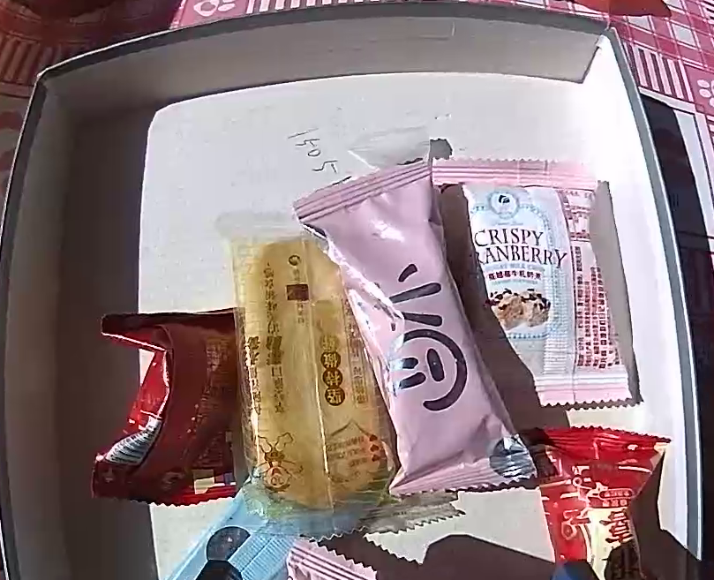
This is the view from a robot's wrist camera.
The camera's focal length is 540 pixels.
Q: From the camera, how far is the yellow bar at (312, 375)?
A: 14.9 centimetres
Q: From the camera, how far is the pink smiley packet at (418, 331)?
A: 13.8 centimetres
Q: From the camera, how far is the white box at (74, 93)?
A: 18.1 centimetres
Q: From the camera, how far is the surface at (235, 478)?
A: 15.4 centimetres
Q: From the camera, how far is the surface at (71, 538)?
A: 15.7 centimetres
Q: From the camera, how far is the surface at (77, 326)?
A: 17.7 centimetres
